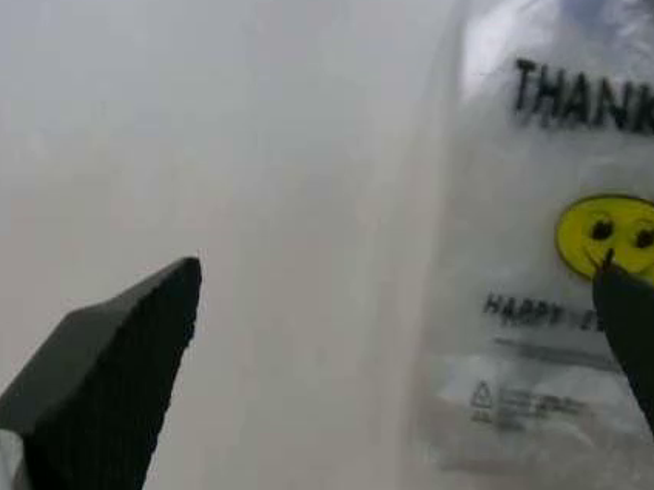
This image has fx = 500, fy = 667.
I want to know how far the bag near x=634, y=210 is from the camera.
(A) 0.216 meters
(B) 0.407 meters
(B) 0.407 meters
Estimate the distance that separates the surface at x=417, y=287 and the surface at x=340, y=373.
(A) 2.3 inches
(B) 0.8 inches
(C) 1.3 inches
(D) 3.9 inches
(D) 3.9 inches
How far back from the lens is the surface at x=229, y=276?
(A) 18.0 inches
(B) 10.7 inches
(A) 18.0 inches
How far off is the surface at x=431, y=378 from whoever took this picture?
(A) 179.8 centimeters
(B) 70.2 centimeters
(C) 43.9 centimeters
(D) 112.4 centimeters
(C) 43.9 centimeters
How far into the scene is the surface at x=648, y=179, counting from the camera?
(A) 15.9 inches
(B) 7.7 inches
(A) 15.9 inches
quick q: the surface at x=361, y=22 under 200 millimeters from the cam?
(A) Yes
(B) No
(B) No
